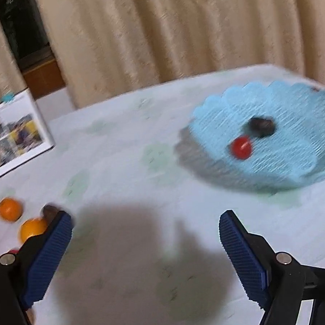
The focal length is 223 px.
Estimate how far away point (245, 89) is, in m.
0.30
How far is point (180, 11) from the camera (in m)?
0.64
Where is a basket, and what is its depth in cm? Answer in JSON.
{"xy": [309, 153], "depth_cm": 22.0}
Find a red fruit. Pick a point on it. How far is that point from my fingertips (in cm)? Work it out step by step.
Where the fingertips would meet: pixel (145, 217), depth ~ 12.9 cm
Red fruit: pixel (241, 147), depth ~ 24.1 cm
Ahead = object depth - fingertip depth = 24.1 - 12.9 = 11.2 cm
Right of the fingertips ~ 11.2 cm
Down from the fingertips ~ -4.6 cm
Straight-line distance = sqrt(ahead**2 + right**2 + down**2) = sqrt(11.2**2 + 11.2**2 + (-4.6)**2) = 16.5 cm
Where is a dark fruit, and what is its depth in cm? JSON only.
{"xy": [261, 126], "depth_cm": 25.9}
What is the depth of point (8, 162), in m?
0.42
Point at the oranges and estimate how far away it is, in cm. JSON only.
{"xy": [11, 209], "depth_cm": 27.3}
